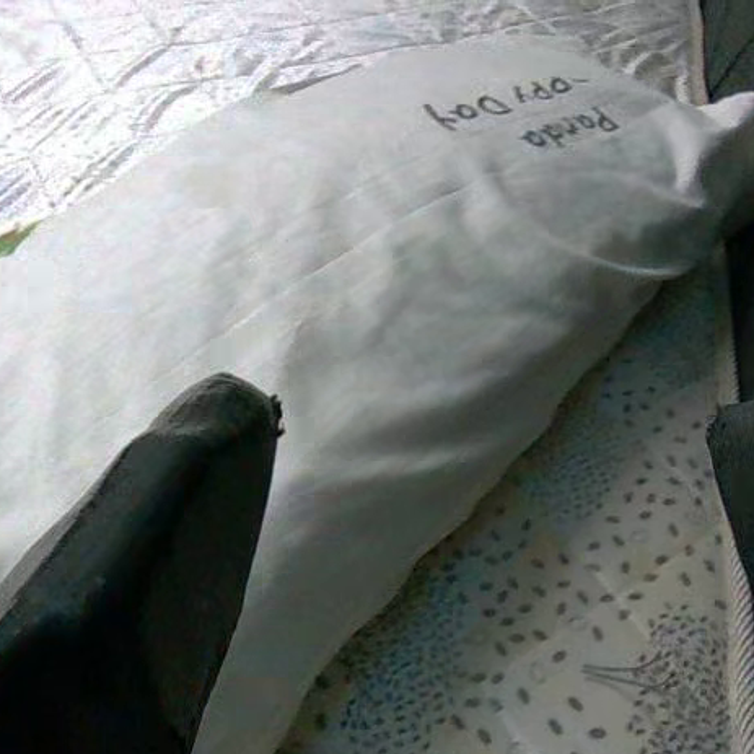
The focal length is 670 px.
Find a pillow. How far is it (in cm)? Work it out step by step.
Pixel: (409, 245)
Opposite edges: (122, 179), (481, 494)
Span in pixels = √((481 - 122)² + (494 - 179)²) = 478 px
Physical span ≈ 27.0 cm
Distance = focal length × physical span / span in pixels = 670 × 27.0 / 478 = 37.8 cm
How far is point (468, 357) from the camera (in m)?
0.333
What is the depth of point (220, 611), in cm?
8.0
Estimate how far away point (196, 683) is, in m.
0.074
